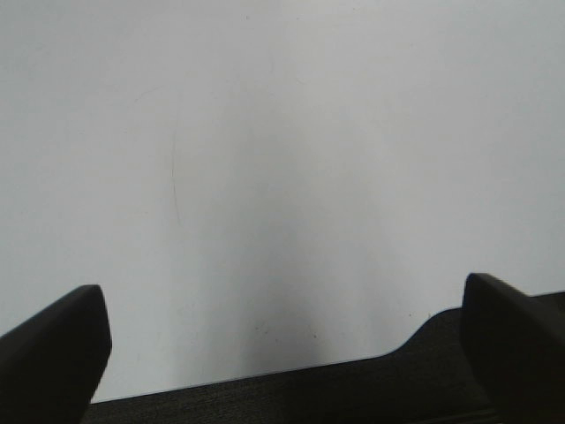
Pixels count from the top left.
**Question:** Range to pixel (260, 363)?
a. 29.7 centimetres
b. 8.5 centimetres
c. 15.8 centimetres
d. 4.5 centimetres
**Answer:** a

**Question:** Give the depth of pixel (51, 244) relative to the camera.
a. 9.4 centimetres
b. 31.9 centimetres
c. 58.8 centimetres
d. 17.3 centimetres
**Answer:** b

**Question:** Need to know the nearer one: pixel (408, 68) or pixel (43, 411).
a. pixel (43, 411)
b. pixel (408, 68)
**Answer:** a

**Question:** What's farther from the viewpoint: pixel (91, 58) or pixel (433, 311)?
a. pixel (91, 58)
b. pixel (433, 311)
**Answer:** a

